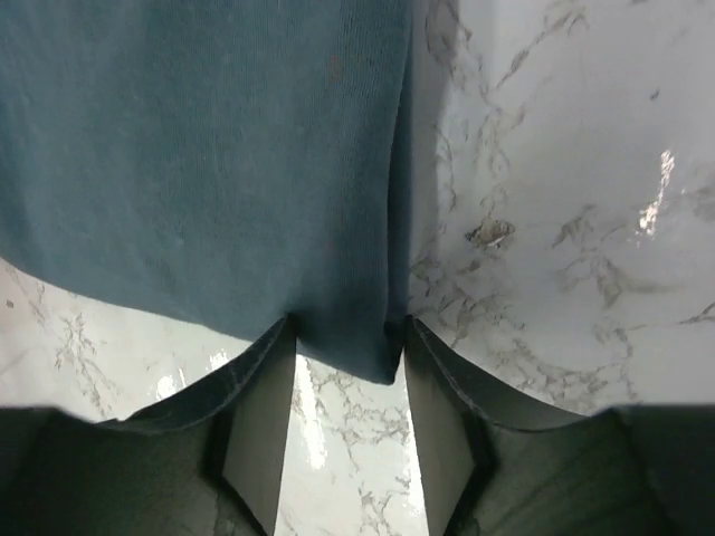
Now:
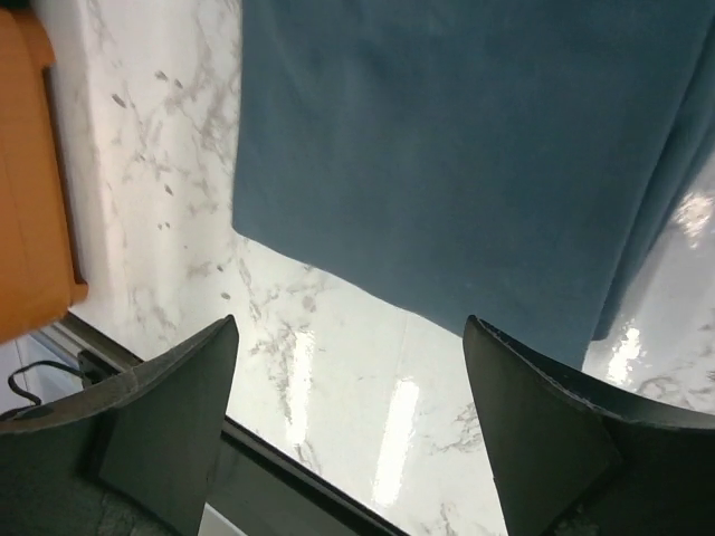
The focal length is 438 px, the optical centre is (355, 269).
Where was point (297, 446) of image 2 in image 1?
hidden
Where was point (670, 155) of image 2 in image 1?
out of view
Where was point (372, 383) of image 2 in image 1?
[159, 371]
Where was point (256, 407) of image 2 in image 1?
hidden
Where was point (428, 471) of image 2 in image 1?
hidden
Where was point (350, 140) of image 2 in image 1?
out of view
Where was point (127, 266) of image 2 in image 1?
out of view
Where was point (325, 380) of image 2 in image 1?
[122, 380]
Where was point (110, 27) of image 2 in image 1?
out of view
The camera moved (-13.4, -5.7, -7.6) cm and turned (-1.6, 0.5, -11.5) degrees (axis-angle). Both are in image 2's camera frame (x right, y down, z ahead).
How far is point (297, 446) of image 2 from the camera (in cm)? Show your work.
In image 1: hidden, so can't triangulate
Depth by eye ≈ 39.3 cm
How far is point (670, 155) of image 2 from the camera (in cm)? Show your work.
In image 1: out of view, so can't triangulate
Depth by eye ≈ 18.0 cm
